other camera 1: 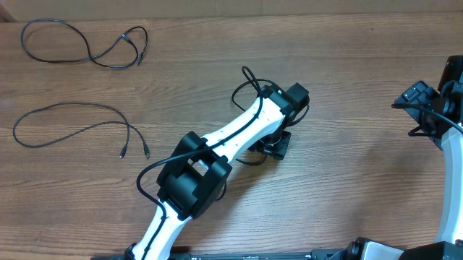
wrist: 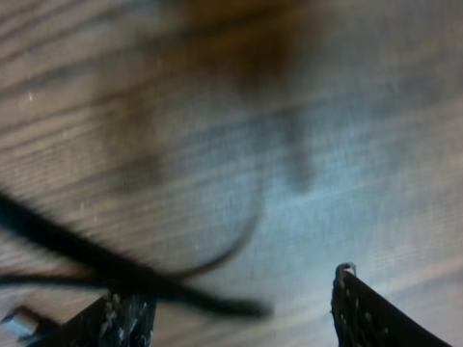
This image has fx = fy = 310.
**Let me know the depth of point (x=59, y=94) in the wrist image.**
About 9.6 centimetres.

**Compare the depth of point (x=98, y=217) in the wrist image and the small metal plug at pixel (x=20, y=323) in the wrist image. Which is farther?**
The small metal plug at pixel (x=20, y=323) in the wrist image.

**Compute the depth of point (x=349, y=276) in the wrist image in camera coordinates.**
About 8.5 centimetres.

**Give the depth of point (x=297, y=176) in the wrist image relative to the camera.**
About 10.9 centimetres.

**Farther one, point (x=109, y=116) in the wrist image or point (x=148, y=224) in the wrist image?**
Point (x=148, y=224) in the wrist image.

